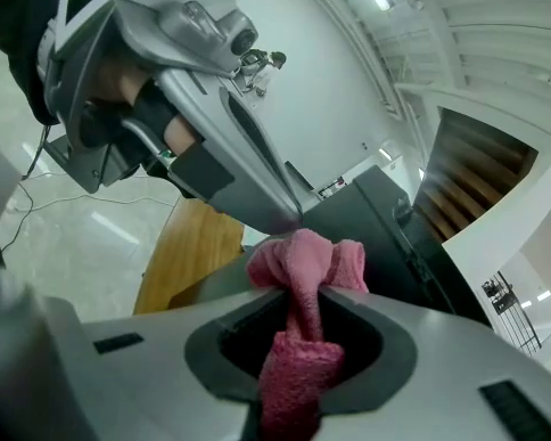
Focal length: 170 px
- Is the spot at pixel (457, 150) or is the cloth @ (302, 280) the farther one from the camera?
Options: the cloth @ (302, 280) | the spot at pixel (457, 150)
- the spot at pixel (457, 150)
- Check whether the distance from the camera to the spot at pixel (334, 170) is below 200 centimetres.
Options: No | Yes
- No
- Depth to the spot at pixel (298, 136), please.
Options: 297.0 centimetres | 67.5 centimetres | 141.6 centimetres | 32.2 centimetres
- 297.0 centimetres
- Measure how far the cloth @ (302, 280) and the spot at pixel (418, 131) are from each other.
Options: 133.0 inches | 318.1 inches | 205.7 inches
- 133.0 inches
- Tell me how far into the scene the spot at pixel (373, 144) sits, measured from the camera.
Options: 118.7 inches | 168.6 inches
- 118.7 inches
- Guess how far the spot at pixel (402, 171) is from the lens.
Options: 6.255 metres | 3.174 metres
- 3.174 metres
